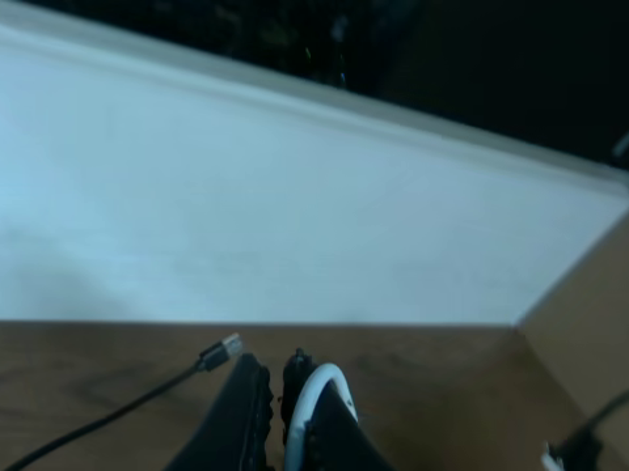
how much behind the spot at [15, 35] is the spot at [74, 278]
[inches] 7.1 inches
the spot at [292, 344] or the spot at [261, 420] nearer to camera the spot at [261, 420]
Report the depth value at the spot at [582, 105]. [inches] 29.5 inches
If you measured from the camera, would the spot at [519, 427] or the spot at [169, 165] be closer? the spot at [169, 165]
